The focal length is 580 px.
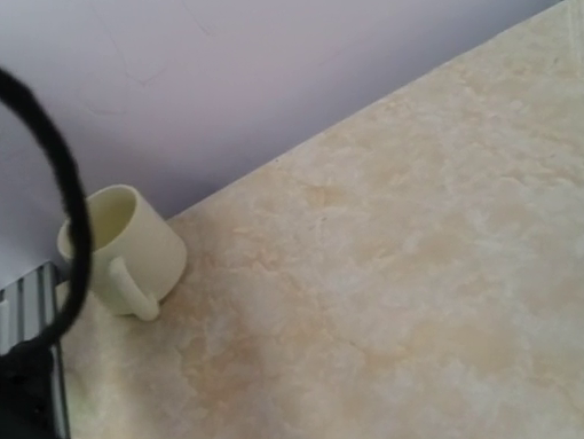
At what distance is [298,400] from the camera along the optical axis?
0.421 meters

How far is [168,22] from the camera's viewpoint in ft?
1.819

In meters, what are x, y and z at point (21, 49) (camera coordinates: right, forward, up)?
(-0.258, 0.516, 0.163)

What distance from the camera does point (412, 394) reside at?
39.2 centimetres

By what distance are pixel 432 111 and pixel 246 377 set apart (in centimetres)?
32.6

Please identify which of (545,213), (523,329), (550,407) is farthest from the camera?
(545,213)

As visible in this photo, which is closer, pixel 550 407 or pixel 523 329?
pixel 550 407

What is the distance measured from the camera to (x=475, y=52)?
0.631 meters

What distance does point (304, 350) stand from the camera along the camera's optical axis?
0.450 meters

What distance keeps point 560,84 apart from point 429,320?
0.958 feet

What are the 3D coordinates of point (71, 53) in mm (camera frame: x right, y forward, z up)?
(-214, 537, 162)

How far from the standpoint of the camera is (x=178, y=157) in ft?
2.119

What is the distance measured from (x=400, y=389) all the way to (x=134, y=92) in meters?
0.393

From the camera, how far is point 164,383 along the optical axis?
0.477 metres

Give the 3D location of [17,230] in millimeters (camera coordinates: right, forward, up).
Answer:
(-314, 630, -12)

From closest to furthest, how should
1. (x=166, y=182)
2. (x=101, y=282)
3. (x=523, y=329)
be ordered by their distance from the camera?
(x=523, y=329)
(x=101, y=282)
(x=166, y=182)

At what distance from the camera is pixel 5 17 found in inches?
19.42

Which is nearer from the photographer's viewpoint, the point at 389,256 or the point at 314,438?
the point at 314,438

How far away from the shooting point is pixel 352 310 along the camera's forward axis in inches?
18.08

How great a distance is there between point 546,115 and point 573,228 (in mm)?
142

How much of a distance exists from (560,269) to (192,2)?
41.2cm

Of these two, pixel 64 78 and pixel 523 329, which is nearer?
pixel 523 329

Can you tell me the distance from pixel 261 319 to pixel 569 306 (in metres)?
0.244
